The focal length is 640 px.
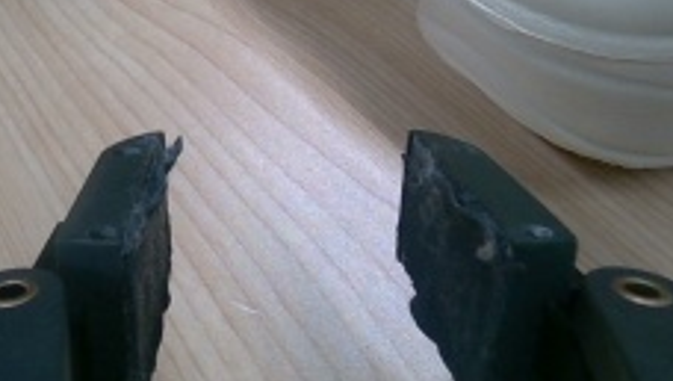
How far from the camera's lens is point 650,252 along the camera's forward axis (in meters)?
0.160

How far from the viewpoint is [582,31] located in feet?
0.409

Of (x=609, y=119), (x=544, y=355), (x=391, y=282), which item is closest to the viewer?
(x=544, y=355)

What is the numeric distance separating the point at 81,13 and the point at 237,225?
0.352 ft

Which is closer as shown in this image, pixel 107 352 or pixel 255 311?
pixel 107 352

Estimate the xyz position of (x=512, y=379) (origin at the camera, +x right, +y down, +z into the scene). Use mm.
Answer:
(21, 23, 83)

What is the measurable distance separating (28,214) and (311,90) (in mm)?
91

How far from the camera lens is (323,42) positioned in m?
0.200

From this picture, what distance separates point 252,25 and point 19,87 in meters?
0.081

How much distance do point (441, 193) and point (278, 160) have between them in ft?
0.308

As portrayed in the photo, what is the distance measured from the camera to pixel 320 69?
195mm

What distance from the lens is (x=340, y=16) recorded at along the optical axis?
205mm

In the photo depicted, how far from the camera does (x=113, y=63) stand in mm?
203

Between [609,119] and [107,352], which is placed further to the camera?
[609,119]

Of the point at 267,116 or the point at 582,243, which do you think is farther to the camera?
the point at 267,116

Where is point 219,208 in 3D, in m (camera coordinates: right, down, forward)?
(-0.032, 0.005, 0.174)

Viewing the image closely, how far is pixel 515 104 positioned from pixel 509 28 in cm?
2.0

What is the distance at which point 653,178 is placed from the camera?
17.0 centimetres

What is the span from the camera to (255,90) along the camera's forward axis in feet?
0.632

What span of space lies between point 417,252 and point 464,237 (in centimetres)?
1.6

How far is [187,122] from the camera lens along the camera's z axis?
0.620ft

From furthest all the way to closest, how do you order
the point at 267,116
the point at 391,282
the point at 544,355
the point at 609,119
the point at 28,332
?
the point at 267,116, the point at 391,282, the point at 609,119, the point at 544,355, the point at 28,332

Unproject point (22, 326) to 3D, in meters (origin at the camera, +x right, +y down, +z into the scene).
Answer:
(-0.031, 0.014, 0.061)
